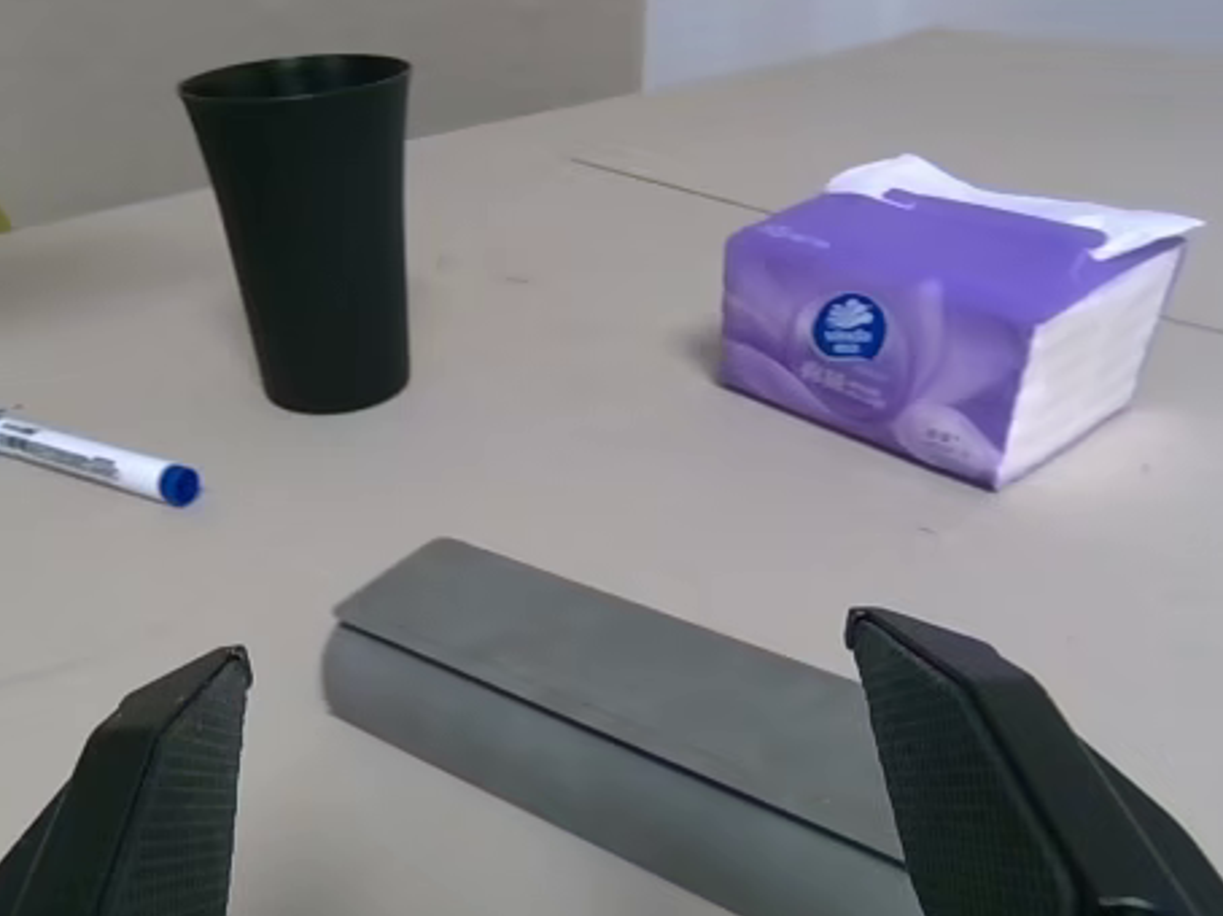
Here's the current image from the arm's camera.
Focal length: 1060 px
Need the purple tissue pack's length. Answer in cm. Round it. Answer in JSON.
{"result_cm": 15}

